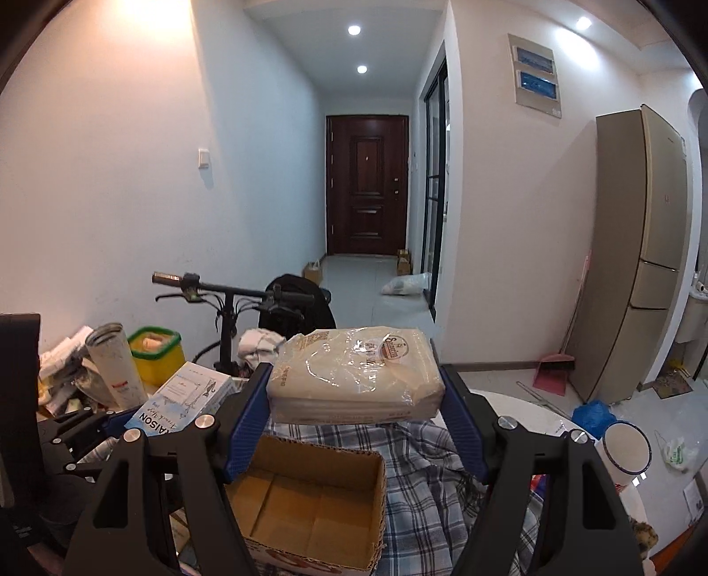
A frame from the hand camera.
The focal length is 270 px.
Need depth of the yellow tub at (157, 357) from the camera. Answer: From the lens, the yellow tub at (157, 357) is about 16.1 inches away.
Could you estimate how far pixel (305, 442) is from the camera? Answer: Pixel (305, 442) sits 10.3 inches from the camera.
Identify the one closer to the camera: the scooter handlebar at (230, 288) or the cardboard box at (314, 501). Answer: Between the cardboard box at (314, 501) and the scooter handlebar at (230, 288), the nearer to the camera turns out to be the cardboard box.
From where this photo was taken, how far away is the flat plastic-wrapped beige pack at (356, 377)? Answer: In camera coordinates, the flat plastic-wrapped beige pack at (356, 377) has a depth of 4.2 inches.
